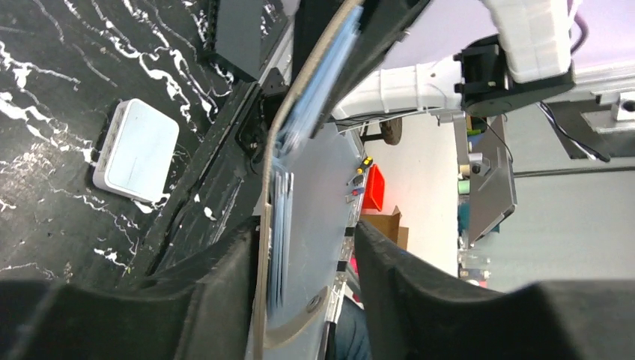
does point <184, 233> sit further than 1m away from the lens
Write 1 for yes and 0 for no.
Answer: 0
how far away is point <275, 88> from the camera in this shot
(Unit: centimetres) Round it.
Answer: 63cm
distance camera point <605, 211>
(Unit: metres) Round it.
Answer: 2.79m
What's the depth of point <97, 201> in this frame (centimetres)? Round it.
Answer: 34cm
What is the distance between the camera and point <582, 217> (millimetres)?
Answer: 2835mm
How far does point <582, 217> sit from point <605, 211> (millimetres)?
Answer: 175mm
